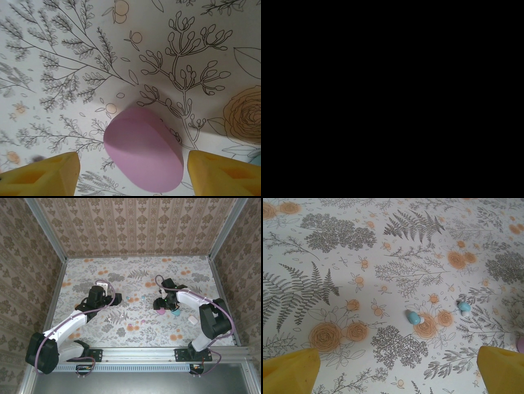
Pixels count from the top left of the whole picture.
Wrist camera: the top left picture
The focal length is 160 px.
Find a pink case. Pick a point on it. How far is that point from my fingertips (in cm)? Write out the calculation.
Where the fingertips would meet: at (133, 158), depth ≈ 9.3 cm
Pink case: at (142, 149), depth ≈ 9.6 cm
Forward = object depth - fingertip depth = 9.6 - 9.3 = 0.3 cm
Right of the fingertips ≈ 0.6 cm
Down from the fingertips ≈ -0.5 cm
Straight-line distance = √(forward² + right² + down²) = √(0.3² + 0.6² + (-0.5)²) = 0.8 cm
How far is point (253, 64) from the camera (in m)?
0.089
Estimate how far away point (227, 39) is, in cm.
8.8
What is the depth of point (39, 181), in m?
0.061
